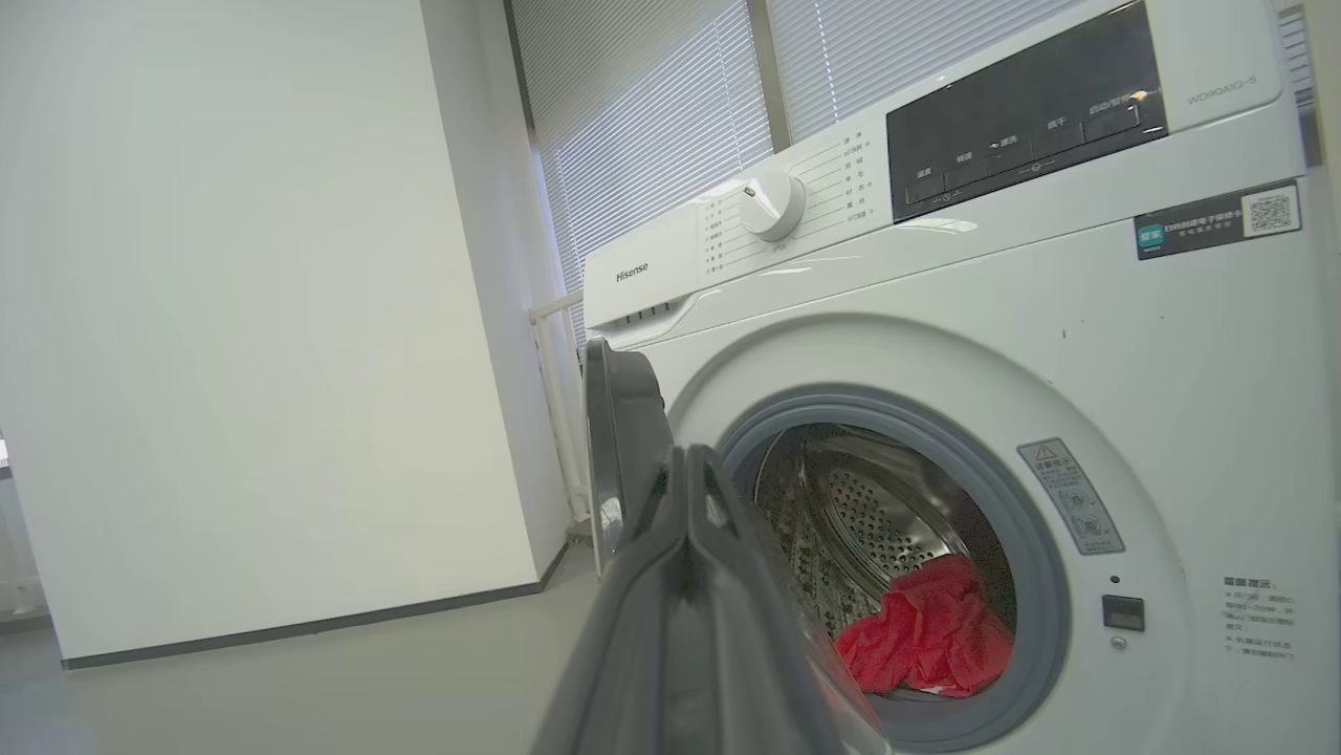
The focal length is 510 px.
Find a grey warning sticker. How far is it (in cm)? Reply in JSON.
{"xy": [1070, 495], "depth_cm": 31.5}
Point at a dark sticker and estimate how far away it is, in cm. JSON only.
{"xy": [1216, 221], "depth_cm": 24.3}
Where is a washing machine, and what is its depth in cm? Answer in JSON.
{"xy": [1152, 347], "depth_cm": 26.5}
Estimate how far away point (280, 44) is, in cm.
137.8
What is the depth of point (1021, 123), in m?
0.30
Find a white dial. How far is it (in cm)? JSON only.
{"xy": [771, 206], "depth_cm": 42.1}
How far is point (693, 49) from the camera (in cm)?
131.4
